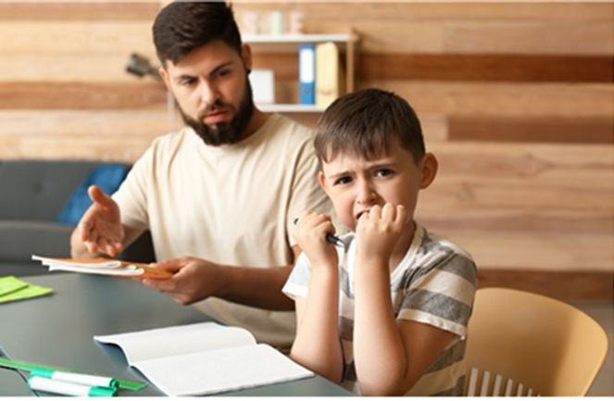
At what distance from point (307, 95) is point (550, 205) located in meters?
1.53

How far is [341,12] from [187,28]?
9.79 ft

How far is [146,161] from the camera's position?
2.23 meters

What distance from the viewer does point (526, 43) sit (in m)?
4.81

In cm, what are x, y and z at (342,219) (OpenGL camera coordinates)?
(6, -3, -142)

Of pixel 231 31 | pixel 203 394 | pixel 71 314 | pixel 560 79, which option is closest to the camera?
pixel 203 394

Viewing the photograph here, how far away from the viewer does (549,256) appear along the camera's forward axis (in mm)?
4867

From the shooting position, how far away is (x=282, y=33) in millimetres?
4801

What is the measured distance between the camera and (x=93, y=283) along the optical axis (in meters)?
1.92

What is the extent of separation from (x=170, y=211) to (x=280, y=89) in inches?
112

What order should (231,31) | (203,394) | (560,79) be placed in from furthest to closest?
1. (560,79)
2. (231,31)
3. (203,394)

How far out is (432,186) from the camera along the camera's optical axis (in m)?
4.87

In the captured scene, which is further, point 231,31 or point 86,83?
point 86,83

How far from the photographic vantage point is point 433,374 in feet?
4.62

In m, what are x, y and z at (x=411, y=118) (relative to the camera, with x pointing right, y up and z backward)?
(0.18, 0.14, -1.48)

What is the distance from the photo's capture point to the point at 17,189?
498 cm

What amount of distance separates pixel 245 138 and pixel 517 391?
0.92 metres

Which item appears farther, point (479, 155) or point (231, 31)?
point (479, 155)

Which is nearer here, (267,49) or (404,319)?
(404,319)

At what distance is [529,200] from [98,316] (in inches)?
144

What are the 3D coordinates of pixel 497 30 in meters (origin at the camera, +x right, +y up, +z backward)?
(1.08, 0.97, -4.82)

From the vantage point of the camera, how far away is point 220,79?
210 centimetres

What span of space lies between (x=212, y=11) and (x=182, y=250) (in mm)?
599
